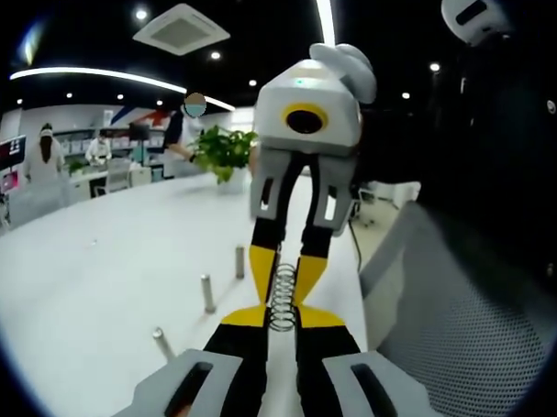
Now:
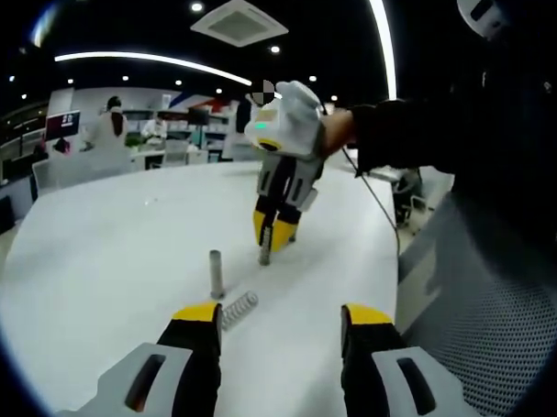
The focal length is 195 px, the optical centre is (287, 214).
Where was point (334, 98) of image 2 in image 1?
hidden
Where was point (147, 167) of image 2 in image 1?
[92, 192]
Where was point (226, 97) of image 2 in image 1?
[166, 109]
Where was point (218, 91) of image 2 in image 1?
[159, 102]
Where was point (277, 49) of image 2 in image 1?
[218, 55]
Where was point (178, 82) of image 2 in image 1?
[120, 97]
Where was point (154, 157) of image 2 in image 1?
[98, 179]
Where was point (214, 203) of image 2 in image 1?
[155, 234]
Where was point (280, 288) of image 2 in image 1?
hidden
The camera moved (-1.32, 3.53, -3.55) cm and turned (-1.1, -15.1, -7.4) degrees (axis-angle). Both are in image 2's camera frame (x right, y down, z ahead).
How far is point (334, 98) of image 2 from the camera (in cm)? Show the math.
In image 1: hidden, so can't triangulate
Depth by eye ≈ 415.6 cm
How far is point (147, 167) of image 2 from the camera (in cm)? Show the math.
In image 1: (92, 192)
Lens distortion: too large to triangulate
Depth by eye ≈ 209.4 cm
